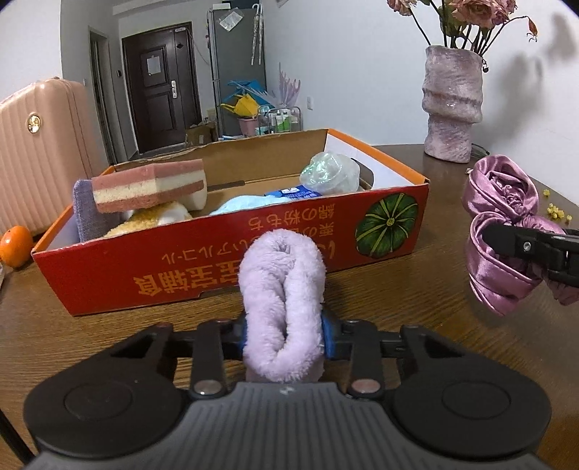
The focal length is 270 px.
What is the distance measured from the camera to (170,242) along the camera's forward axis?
16.2cm

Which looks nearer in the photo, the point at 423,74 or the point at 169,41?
the point at 423,74

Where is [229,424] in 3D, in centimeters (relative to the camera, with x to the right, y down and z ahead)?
(-1.2, 3.8, 4.6)

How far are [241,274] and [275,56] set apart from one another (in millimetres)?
2531

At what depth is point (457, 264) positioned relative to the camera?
214 millimetres

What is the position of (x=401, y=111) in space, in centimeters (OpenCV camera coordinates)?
(42.2, -48.6, 86.3)

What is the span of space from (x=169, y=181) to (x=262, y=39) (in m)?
2.862

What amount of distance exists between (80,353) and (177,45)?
467.4cm

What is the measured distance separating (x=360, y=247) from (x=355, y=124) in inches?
46.17

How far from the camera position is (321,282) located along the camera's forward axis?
0.462 ft

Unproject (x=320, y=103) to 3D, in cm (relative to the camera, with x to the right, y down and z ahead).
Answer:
(19.3, -83.9, 148.9)

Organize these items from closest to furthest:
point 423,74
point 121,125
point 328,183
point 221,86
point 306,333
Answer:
point 306,333 < point 328,183 < point 423,74 < point 221,86 < point 121,125

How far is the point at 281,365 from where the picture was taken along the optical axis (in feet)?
0.315

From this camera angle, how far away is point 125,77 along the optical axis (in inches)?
123.77

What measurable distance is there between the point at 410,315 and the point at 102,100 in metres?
3.797

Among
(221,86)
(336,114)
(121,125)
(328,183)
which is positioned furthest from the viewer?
(121,125)

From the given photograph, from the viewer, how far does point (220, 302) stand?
0.195m

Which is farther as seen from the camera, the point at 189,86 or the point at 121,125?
the point at 189,86

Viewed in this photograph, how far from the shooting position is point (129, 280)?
0.560 ft

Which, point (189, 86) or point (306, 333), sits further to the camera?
point (189, 86)

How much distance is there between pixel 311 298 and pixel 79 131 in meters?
0.421

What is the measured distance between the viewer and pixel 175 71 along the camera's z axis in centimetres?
341.4

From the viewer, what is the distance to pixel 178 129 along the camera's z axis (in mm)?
3985
